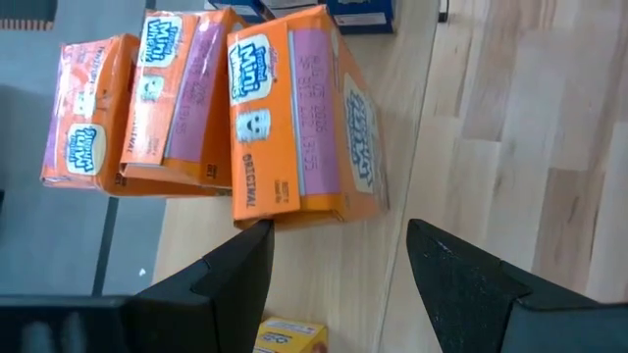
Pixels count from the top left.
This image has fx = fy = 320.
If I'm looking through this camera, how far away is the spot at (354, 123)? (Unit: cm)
The estimated depth of the spot at (354, 123) from the camera is 13.1 centimetres.
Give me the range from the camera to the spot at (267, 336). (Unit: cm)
Measured from the camera, the spot at (267, 336) is 20.4 centimetres away.
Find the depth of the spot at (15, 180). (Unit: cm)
The camera is separated from the spot at (15, 180) by 198.1 centimetres.
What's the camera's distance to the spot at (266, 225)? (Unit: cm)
In camera coordinates, the spot at (266, 225) has a depth of 9.9 centimetres.
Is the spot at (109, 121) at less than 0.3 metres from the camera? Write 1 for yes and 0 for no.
1
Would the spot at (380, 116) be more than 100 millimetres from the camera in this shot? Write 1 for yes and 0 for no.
1
